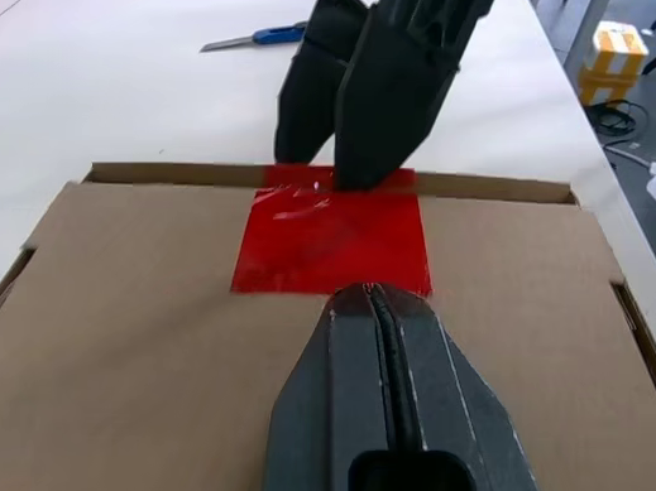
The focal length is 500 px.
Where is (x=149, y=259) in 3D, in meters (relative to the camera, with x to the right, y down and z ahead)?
(-0.043, 0.003, 0.120)

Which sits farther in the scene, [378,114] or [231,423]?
[378,114]

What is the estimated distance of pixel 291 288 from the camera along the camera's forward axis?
4.49 inches

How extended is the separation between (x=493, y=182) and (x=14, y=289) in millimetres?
124

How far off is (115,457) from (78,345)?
2.7cm

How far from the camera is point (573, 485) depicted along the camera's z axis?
85 millimetres

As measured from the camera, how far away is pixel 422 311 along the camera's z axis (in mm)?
85

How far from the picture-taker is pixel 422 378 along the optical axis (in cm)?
6.3

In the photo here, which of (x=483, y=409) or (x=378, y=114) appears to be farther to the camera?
(x=378, y=114)

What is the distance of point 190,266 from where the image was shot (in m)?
0.119

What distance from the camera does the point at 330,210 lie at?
5.20 inches

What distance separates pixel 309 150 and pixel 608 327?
11.5cm

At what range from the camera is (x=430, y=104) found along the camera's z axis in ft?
0.409

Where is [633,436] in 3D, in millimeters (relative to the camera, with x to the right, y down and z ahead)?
(57, 35, 89)

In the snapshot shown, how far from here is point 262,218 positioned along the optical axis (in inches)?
5.15

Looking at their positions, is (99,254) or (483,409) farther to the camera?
(99,254)

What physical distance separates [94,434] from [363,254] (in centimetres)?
6.8

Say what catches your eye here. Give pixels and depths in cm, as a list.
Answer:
- blue cutter (257, 37): 35.0 cm
